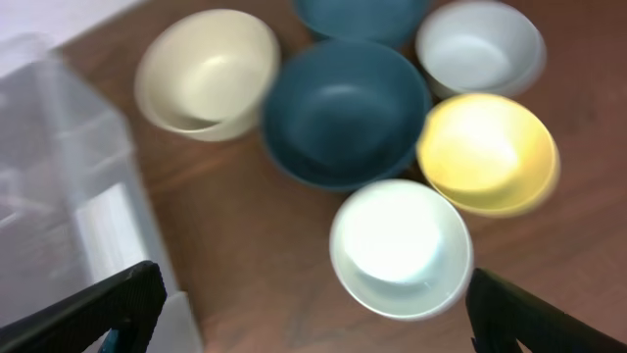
<question>If the end effector should aim straight at the dark blue bowl seen at [379, 21], what in-plane move is needed, in inches? Roughly is fine.</question>
<answer>Needs 3 inches to the right and 3 inches up to point at the dark blue bowl seen at [379, 21].</answer>
<question>If the end effector should aim straight at the white cup seen at [480, 43], what in-plane move is needed, in inches? Roughly is fine.</question>
<answer>Needs 8 inches to the right and 2 inches up to point at the white cup seen at [480, 43].</answer>
<question>how far r the fingers from the yellow bowl seen at [488, 156]
Give it in inches. Roughly is fine.</question>
<answer>Something like 12 inches.</answer>
<question>Going 5.7 inches along the direction the fingers point: short of the white cup seen at [480, 43] still? Answer yes or no.</question>
<answer>yes</answer>
